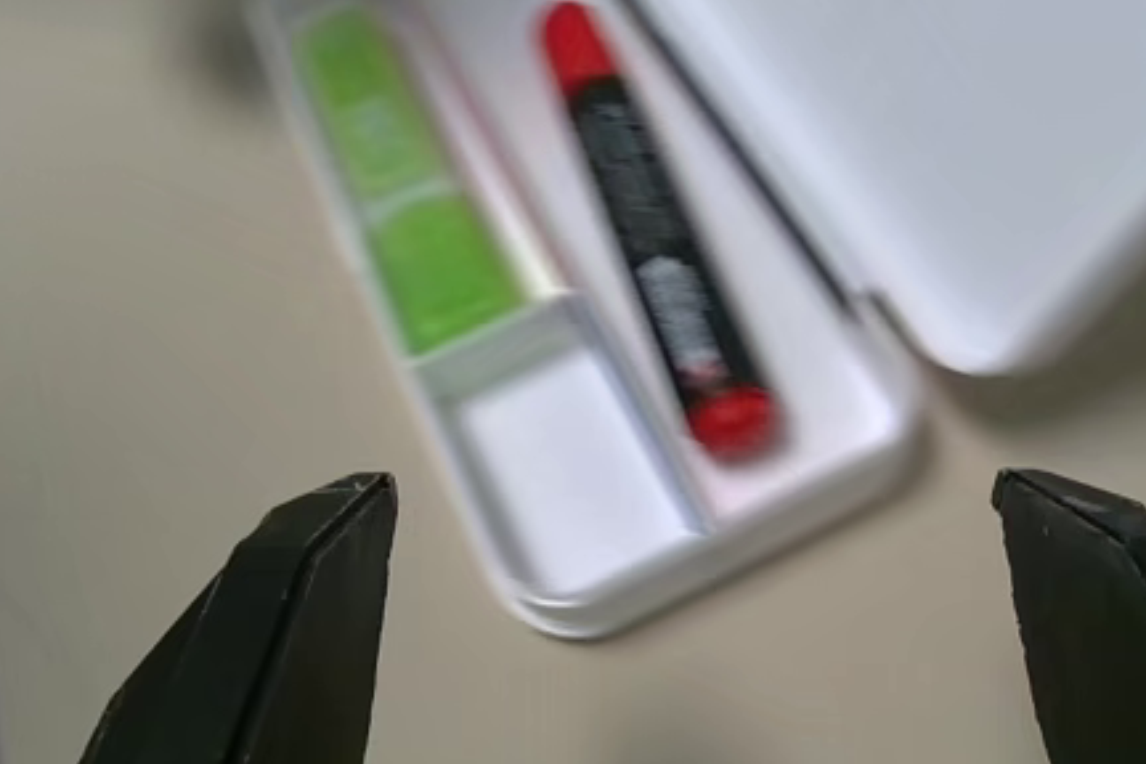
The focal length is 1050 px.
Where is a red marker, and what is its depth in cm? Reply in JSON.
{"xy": [717, 378], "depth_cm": 19.3}
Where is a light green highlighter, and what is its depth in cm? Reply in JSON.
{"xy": [452, 285], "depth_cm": 21.3}
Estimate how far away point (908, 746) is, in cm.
17.3
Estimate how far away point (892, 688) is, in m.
0.18
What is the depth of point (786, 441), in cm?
19.7
